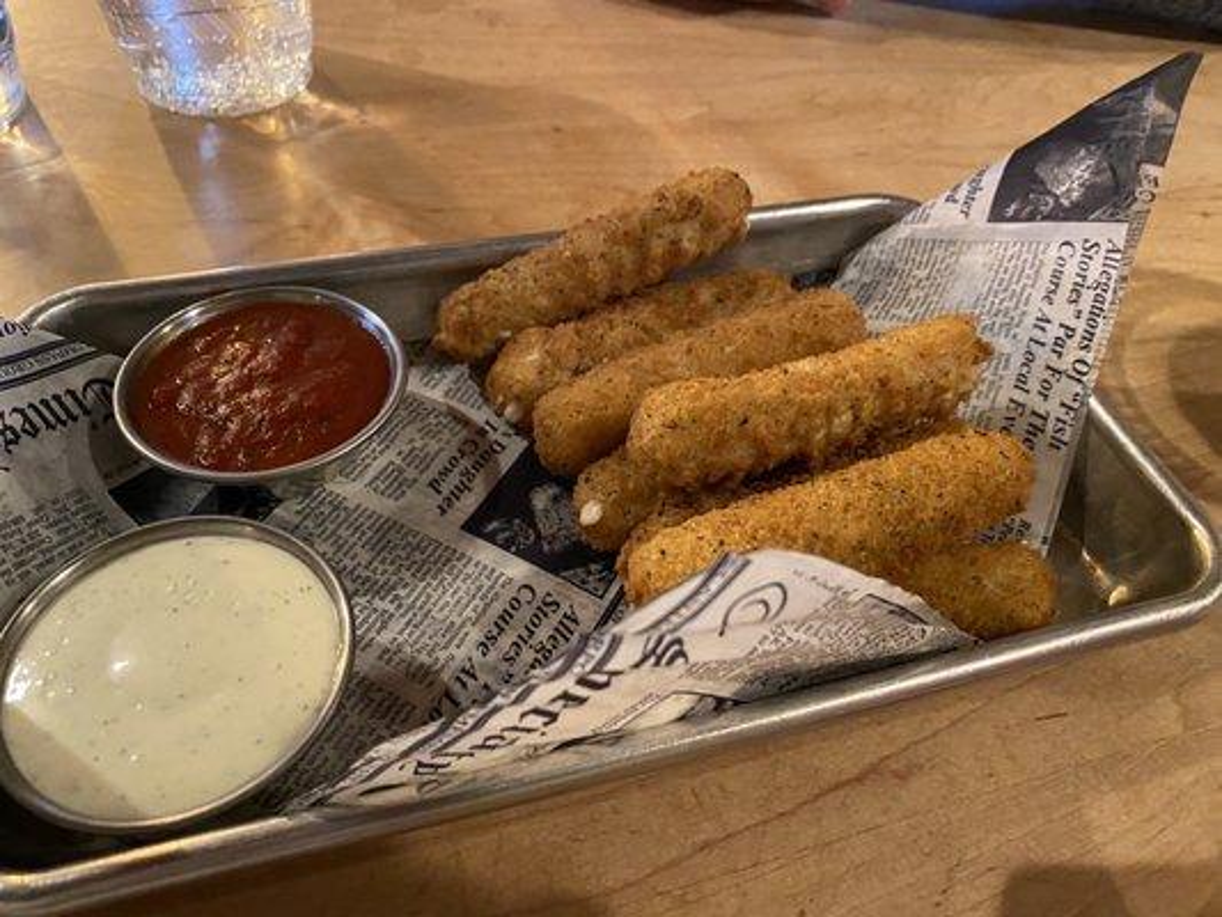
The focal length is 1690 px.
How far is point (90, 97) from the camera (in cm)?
50.9
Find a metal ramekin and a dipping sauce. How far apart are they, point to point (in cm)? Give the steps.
Metal ramekin: pixel (232, 306), depth ~ 39.4 cm
Dipping sauce: pixel (260, 388), depth ~ 38.1 cm
Offset in the image plane ~ 2.2 cm
Depth offset = 39.4 - 38.1 = 1.3 cm
Straight-line distance = sqrt(offset in the image plane**2 + depth offset**2) = sqrt(2.2**2 + 1.3**2) = 2.6 cm
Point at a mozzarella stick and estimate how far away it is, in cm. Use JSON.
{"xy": [854, 514], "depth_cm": 34.1}
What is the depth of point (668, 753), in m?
0.313
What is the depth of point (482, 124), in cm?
50.7
